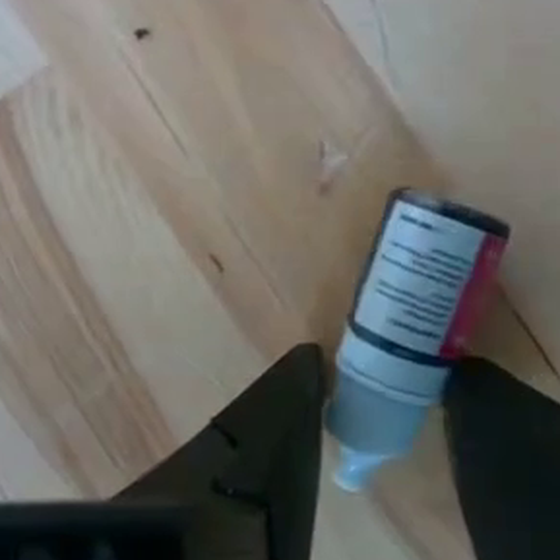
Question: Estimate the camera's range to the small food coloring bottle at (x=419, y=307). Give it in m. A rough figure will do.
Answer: 0.09 metres

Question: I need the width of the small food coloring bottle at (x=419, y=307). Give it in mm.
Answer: 17 millimetres

